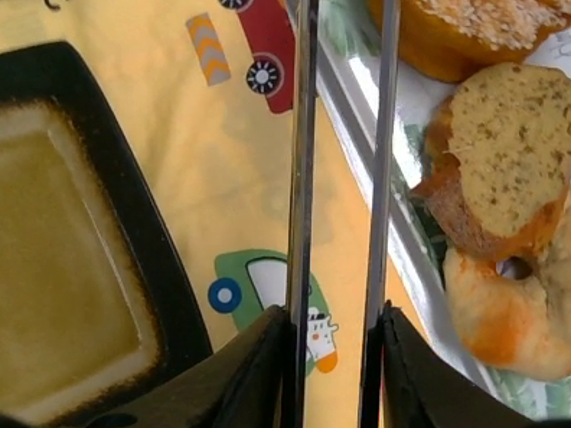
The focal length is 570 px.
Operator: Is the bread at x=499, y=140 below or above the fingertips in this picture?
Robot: The bread at x=499, y=140 appears above the fingertips in the picture.
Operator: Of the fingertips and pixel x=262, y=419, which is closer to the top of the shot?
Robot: The fingertips are closer to the top edge than pixel x=262, y=419.
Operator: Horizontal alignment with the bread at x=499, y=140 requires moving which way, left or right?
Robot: That's right.
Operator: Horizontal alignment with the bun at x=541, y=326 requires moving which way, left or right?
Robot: That's right.
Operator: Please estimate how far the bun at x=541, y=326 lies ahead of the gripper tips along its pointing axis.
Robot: I'd say 7.3 centimetres.
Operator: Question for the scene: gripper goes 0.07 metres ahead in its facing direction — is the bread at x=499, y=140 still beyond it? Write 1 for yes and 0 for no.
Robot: 1
